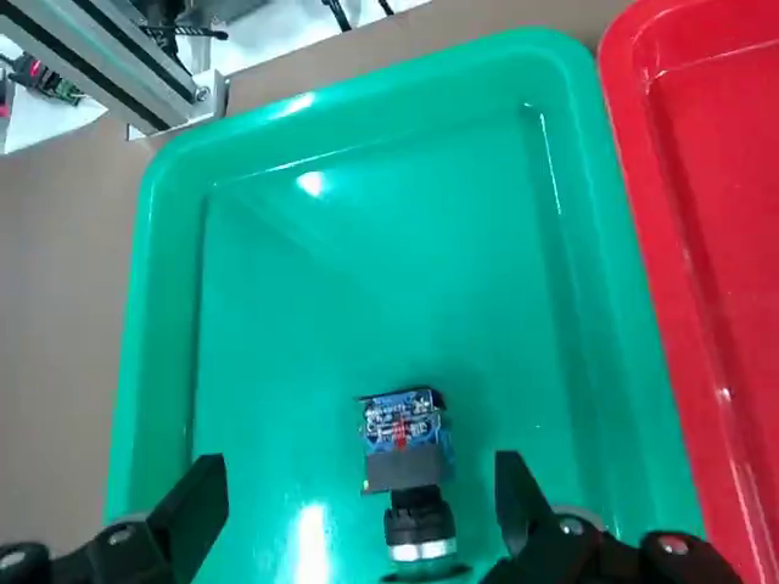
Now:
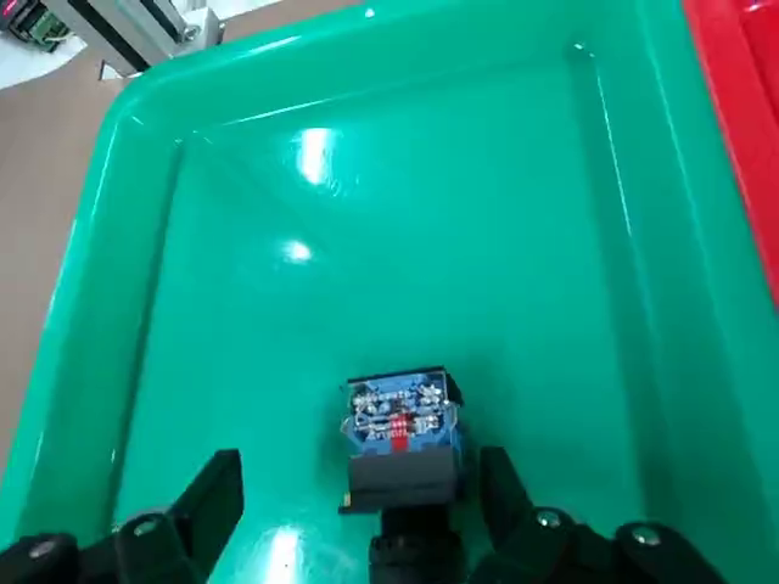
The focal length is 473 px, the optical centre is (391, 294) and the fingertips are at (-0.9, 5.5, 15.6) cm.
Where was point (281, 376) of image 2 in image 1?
[306, 388]
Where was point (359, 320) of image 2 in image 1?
[364, 344]
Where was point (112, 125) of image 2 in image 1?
[149, 188]
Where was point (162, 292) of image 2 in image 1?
[205, 320]
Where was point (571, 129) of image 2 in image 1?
[523, 174]
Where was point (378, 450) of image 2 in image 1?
[385, 449]
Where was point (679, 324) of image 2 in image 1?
[600, 332]
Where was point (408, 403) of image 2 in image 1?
[405, 413]
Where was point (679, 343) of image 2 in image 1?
[600, 347]
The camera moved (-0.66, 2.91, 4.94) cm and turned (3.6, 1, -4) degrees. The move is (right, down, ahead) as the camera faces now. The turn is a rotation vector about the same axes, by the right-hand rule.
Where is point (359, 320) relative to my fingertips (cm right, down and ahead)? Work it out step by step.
Match in image 1: (364, 344)
Lens distortion: small
Corrected for the turn = (364, 344) rotated by (-3.6, -1, 4) degrees = (351, 372)
Disparity in y = 372 - 320 = 52 px
Pixels from centre = 372 - 294 = 78 px
Depth = (focal length × move down - pixels from centre × move ahead) / disparity = (473 × 2.91 - 78 × 4.94) / 52 = (1376.43 - 385.32) / 52 = 991.11 / 52 = 19.1 cm
Right of the camera = (x - centre x) × depth / focal length = (359 - 391) × 19.1 / 473 = -1.3 cm
Down from the camera = (y - centre y) × depth / focal length = (320 - 294) × 19.1 / 473 = 1.0 cm
From the fingertips = (right, down, depth) - fingertips = (-1.3, 1.0, 19.1) - (-0.9, 5.5, 15.6) = (-0.4, -4.5, 3.5) cm
Would closing now pinch that exact spot? no
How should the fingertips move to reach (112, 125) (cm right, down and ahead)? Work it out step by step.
Match in image 1: (149, 188)
Lens distortion: small
Corrected for the turn = (149, 188) rotated by (-3.6, -1, 4) degrees = (149, 201)
Disparity in y = 201 - 125 = 76 px
Pixels from centre = 201 - 294 = -93 px
Depth = (focal length × move down - pixels from centre × move ahead) / disparity = (473 × 2.91 - (-93) × 4.94) / 76 = (1376.43 - (-459.42)) / 76 = 1835.85 / 76 = 24.2 cm
Right of the camera = (x - centre x) × depth / focal length = (112 - 391) × 24.2 / 473 = -14.3 cm
Down from the camera = (y - centre y) × depth / focal length = (125 - 294) × 24.2 / 473 = -8.6 cm
From the fingertips = (right, down, depth) - fingertips = (-14.3, -8.6, 24.2) - (-0.9, 5.5, 15.6) = (-13.4, -14.1, 8.6) cm
Would closing now pinch that exact spot? no
